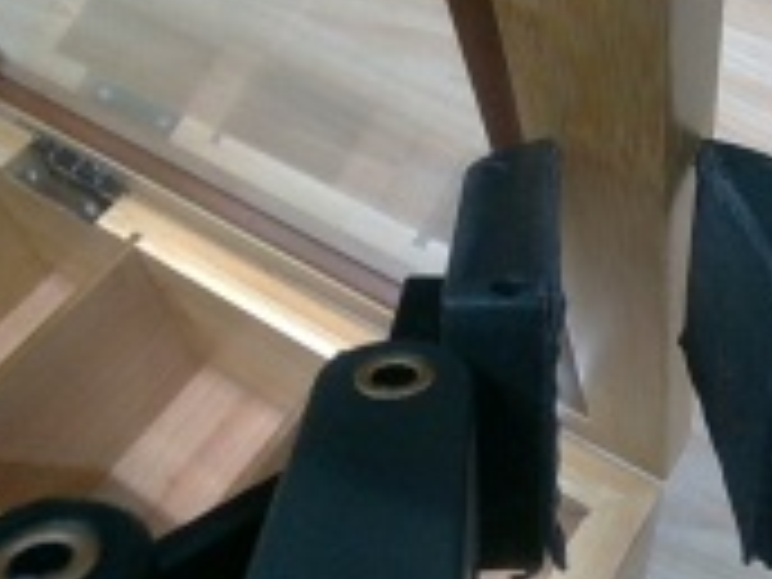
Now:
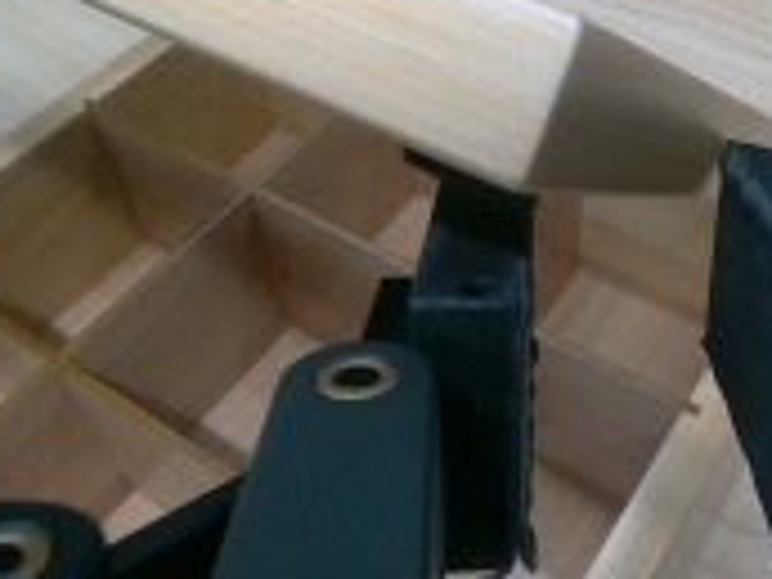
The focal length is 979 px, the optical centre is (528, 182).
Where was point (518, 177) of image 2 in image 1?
moved
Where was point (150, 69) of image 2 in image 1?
out of view
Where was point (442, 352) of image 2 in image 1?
on the gripper
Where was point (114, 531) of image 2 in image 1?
out of view
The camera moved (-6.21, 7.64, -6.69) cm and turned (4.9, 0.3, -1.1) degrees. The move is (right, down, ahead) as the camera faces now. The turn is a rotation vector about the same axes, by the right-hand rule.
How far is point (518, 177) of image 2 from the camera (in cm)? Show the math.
Match in image 1: it moved, so can't triangulate
Depth by eye ≈ 7.8 cm
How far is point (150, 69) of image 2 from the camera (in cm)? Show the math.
Match in image 1: out of view, so can't triangulate
Depth by eye ≈ 32.2 cm
